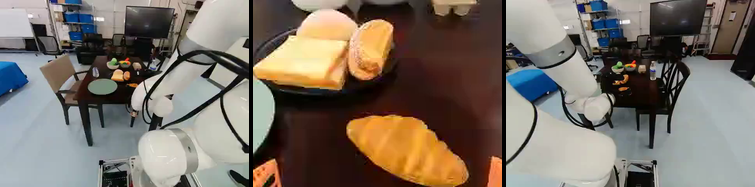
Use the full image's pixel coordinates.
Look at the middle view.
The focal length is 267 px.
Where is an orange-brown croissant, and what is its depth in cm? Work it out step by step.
Pixel: (407, 150)
Edges: (355, 119), (467, 181)
Apparent span = sqrt((467 - 355)^2 + (181 - 119)^2) = 128 px
True span: about 13.8 cm
Distance = focal length * true span / apparent span = 267 * 13.8 / 128 = 28.8 cm
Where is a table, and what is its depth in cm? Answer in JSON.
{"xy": [484, 94], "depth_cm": 39.5}
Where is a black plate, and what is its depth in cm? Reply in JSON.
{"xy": [319, 88], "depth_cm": 38.4}
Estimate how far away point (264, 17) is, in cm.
62.8
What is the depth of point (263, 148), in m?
0.320
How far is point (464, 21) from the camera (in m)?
0.594
